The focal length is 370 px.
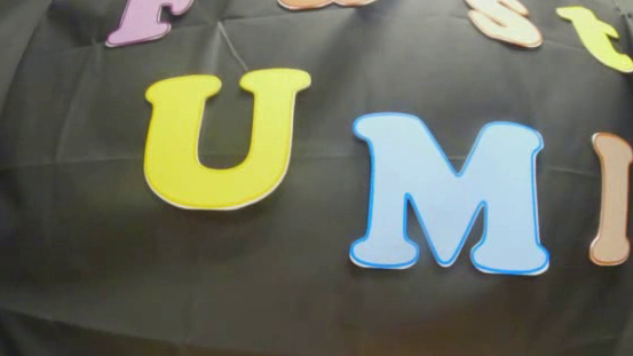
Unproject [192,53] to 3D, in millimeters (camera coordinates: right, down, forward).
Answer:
(-290, -372, 840)

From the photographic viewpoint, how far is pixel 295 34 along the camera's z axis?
82.7 cm

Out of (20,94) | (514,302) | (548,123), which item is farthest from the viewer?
(20,94)

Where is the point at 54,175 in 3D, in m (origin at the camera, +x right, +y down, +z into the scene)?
(-0.631, -0.047, 0.737)

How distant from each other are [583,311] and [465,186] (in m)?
0.436

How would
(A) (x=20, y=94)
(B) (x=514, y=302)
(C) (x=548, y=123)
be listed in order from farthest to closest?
(A) (x=20, y=94) > (C) (x=548, y=123) > (B) (x=514, y=302)

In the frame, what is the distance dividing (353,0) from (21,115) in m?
0.971

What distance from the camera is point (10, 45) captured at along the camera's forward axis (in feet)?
2.817

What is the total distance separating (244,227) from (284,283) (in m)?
0.144

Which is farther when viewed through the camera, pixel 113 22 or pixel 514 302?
pixel 113 22

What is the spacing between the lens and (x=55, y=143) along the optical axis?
2.517 ft

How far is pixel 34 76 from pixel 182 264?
2.792 feet

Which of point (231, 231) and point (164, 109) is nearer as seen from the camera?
point (231, 231)

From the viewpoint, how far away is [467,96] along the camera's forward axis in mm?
752

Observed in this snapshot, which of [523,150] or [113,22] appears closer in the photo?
[523,150]

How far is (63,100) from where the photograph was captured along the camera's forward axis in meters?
0.810

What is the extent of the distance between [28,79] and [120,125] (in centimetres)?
48.0

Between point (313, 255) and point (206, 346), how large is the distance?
0.291 metres

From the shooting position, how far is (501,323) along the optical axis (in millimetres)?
616

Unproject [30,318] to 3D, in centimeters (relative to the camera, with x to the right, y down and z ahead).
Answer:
(-69.1, 34.2, 61.9)

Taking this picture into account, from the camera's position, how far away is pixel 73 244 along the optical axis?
26.72 inches

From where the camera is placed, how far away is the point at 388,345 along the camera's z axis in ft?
2.022

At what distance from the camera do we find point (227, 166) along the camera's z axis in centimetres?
73.8
